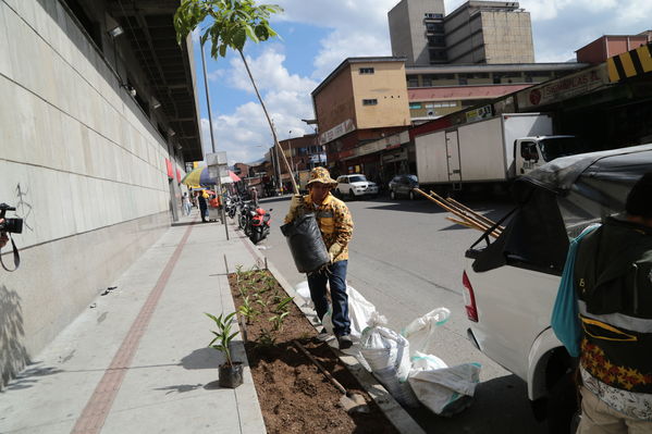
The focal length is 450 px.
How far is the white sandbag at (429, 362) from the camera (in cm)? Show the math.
Edge pixels: (411, 366), (448, 366)
Actual span: about 28.9 cm
Apparent span = 448 - 411 = 37 px
Distance = focal length * actual span / apparent span = 450 * 28.9 / 37 = 351.5 cm
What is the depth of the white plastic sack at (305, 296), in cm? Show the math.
Edge pixels: (305, 280), (311, 308)
Actual span: about 39.0 cm
Apparent span = sqrt((311 - 305)^2 + (308 - 280)^2) = 29 px
Distance = focal length * actual span / apparent span = 450 * 39.0 / 29 = 605.2 cm
